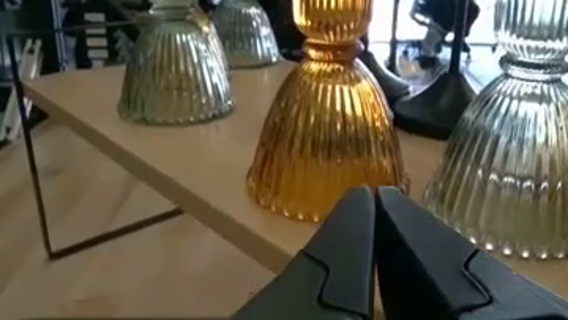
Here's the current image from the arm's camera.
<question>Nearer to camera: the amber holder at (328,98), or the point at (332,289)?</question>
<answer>point at (332,289)</answer>
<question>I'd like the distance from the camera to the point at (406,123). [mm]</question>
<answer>283</answer>
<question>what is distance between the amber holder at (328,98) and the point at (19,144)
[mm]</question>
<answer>579</answer>
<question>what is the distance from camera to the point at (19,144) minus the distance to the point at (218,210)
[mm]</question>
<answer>458</answer>
